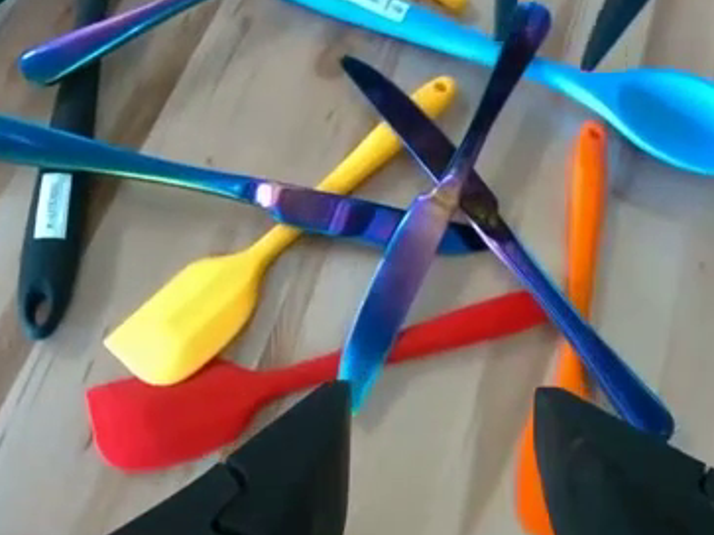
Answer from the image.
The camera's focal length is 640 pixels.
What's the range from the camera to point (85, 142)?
0.276 m
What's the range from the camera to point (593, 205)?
0.312 m
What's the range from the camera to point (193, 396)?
0.261 m
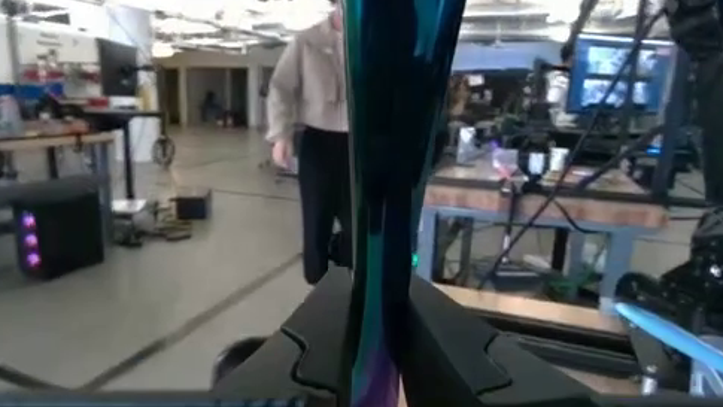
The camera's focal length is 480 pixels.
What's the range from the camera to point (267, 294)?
2.949 m
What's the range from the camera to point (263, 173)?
5.877 m
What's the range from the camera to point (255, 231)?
4.191 m
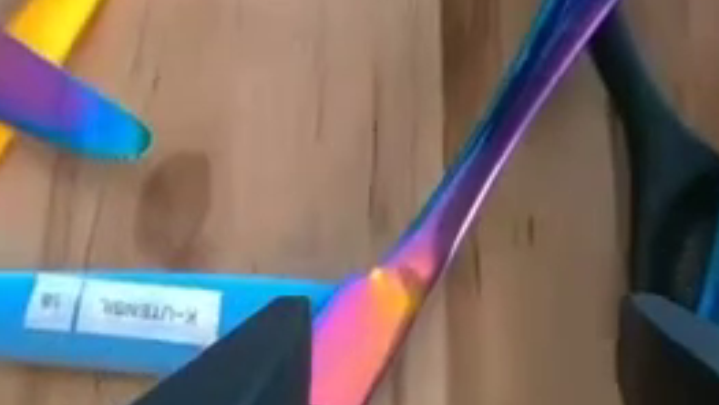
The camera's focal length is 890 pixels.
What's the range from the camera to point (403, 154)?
0.223 m
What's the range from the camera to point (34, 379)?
0.197 m
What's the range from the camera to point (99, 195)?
0.215 m
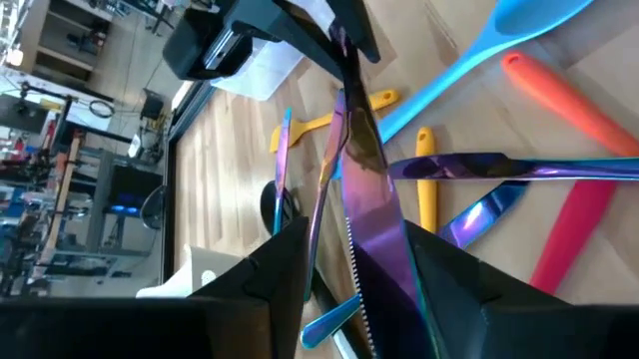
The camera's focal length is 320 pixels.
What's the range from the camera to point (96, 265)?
3.271 m
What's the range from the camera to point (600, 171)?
0.177 m
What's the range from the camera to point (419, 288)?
0.085 m
